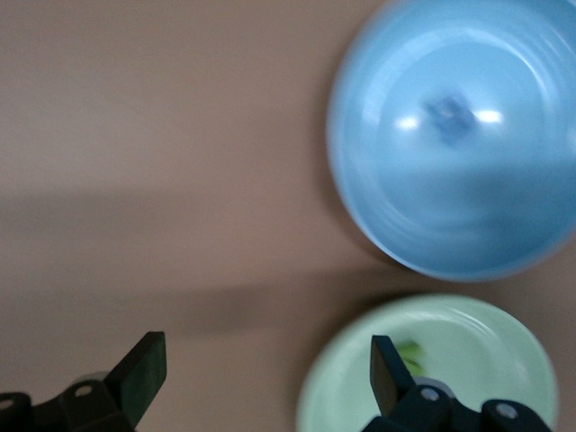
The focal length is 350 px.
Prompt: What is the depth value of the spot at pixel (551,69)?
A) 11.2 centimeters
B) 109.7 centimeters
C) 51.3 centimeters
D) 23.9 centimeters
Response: D

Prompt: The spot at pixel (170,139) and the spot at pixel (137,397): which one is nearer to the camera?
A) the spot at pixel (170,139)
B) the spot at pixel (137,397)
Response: B

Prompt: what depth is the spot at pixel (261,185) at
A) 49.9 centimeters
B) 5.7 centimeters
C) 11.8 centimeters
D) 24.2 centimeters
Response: D

